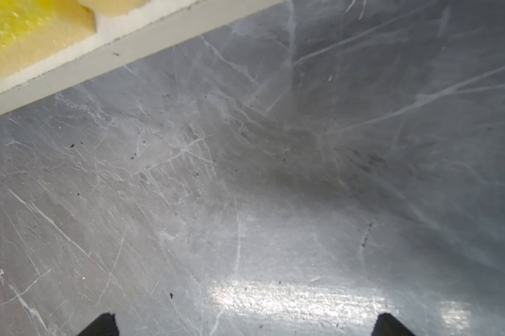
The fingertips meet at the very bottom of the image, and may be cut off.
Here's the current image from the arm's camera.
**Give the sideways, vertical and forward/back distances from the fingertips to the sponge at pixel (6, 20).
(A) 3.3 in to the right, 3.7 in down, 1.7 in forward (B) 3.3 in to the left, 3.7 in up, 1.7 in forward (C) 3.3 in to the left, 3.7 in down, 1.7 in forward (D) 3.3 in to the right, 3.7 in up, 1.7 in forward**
B

